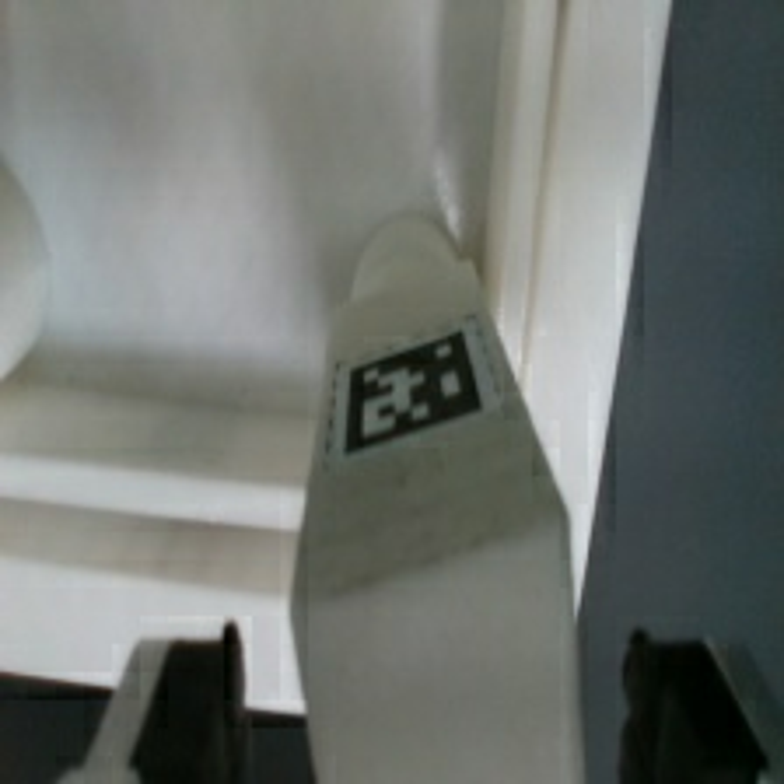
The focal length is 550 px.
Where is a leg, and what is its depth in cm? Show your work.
Pixel: (428, 456)
Opposite edges: (306, 512), (558, 496)
Apparent span = √((558 - 306)² + (512 - 496)²) = 253 px
Real span ≈ 3.4 cm
Distance from the camera = focal length · real span / apparent span = 550 · 3.4 / 253 = 7.4 cm
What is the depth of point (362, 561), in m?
0.069
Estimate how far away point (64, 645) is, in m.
0.151
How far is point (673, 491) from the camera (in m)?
0.169
